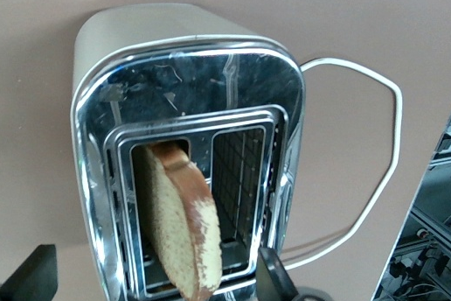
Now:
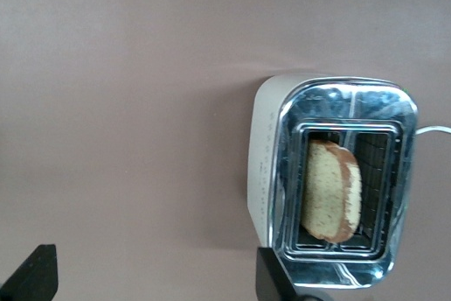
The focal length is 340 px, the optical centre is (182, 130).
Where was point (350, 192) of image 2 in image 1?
[202, 250]
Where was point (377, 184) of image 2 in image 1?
[251, 188]
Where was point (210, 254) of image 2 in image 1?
[65, 254]
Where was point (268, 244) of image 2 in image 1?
[106, 296]
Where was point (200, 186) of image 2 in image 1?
[28, 182]
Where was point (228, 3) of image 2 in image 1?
out of view
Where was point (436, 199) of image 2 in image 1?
[321, 141]
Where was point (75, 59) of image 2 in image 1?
out of view
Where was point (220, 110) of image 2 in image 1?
[28, 73]
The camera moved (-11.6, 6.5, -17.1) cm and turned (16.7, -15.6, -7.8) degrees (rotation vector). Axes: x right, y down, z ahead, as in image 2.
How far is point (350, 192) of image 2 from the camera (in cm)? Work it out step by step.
Match in image 1: (202, 250)
Lens distortion: small
Without the rotation = (202, 250) rotated by (-16.7, 15.6, 7.8) degrees = (283, 399)
Shift in y = 399 - 192 = 207 px
Pixels from centre = 399 - 130 = 269 px
Depth = (focal length * move down - pixels from centre * move ahead) / shift = (340 * 6.5 - 269 * (-17.1)) / 207 = (2210 - (-4599.9)) / 207 = 6809.9 / 207 = 32.9 cm
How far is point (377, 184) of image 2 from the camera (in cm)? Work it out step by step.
Match in image 1: (251, 188)
Lens distortion: small
Without the rotation = (251, 188) rotated by (-16.7, 15.6, 7.8) degrees = (352, 330)
Shift in y = 330 - 184 = 146 px
Pixels from centre = 330 - 130 = 200 px
Depth = (focal length * move down - pixels from centre * move ahead) / shift = (340 * 6.5 - 200 * (-17.1)) / 146 = (2210 - (-3420)) / 146 = 5630 / 146 = 38.6 cm
